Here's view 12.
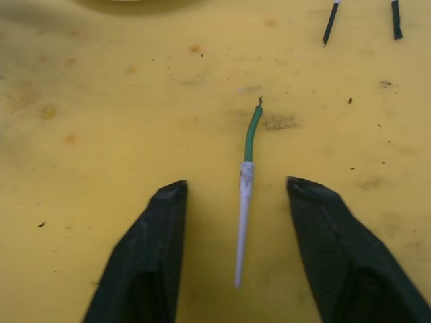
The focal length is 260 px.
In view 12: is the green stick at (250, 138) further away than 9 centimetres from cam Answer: Yep
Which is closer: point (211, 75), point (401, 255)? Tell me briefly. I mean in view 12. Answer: It's point (401, 255).
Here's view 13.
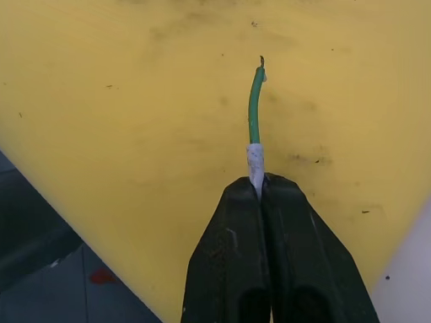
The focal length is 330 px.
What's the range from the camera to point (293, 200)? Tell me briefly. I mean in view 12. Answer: The camera is 8.8 centimetres from point (293, 200).
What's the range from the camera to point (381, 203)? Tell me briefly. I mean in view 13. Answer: Roughly 11.8 centimetres from the viewpoint.
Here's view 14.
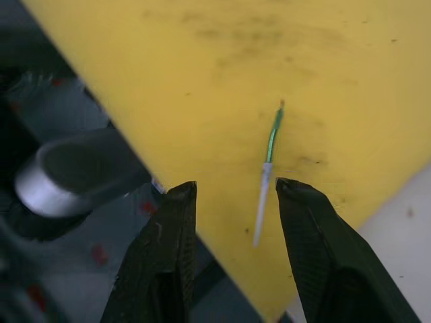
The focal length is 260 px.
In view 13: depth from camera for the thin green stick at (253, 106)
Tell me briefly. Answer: 11.3 centimetres or so.
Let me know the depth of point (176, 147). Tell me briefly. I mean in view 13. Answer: 12.0 centimetres from the camera.
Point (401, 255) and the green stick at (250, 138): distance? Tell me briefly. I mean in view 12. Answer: Best guess: 7.0 centimetres.
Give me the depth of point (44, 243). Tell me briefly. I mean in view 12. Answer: 9.3 centimetres, roughly.
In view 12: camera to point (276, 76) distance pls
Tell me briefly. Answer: It's 13.6 centimetres away.
